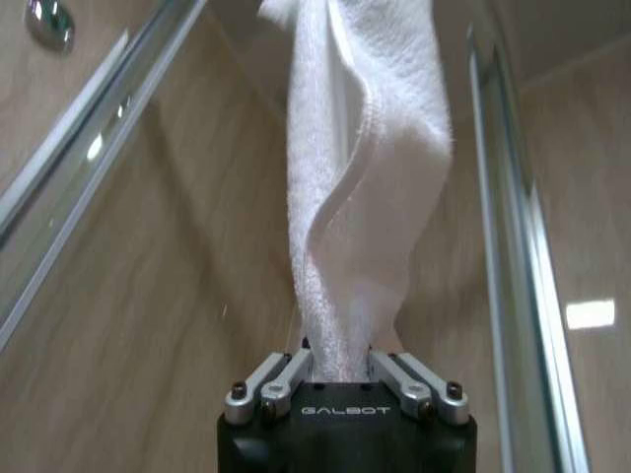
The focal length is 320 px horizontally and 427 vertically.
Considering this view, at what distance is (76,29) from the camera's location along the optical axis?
2.476 feet

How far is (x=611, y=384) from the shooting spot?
58.0 cm

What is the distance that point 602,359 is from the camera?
602 mm

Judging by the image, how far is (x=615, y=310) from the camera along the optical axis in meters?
0.620

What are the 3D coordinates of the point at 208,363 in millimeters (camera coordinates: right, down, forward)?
(-299, 251, 855)

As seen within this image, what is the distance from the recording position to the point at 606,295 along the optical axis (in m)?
0.638

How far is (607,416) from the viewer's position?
566mm

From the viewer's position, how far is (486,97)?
0.549m

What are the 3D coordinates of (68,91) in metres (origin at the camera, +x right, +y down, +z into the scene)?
(-0.571, -0.251, 0.719)

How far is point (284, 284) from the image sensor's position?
102.9 centimetres

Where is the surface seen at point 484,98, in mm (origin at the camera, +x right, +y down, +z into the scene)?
(283, -181, 546)

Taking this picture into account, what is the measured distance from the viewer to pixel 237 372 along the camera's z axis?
35.54 inches
